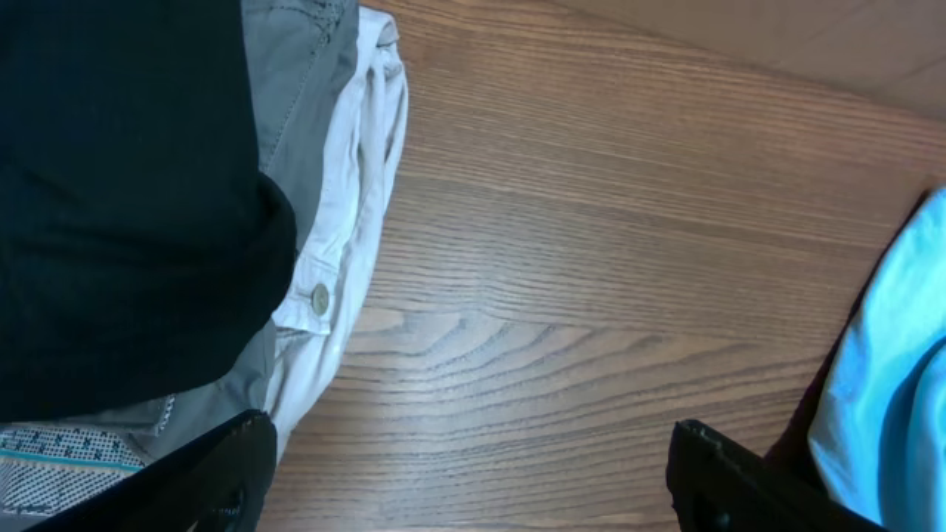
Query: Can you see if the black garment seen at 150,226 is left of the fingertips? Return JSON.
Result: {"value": true}
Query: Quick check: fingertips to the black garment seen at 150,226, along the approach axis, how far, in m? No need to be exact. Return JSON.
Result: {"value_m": 0.08}
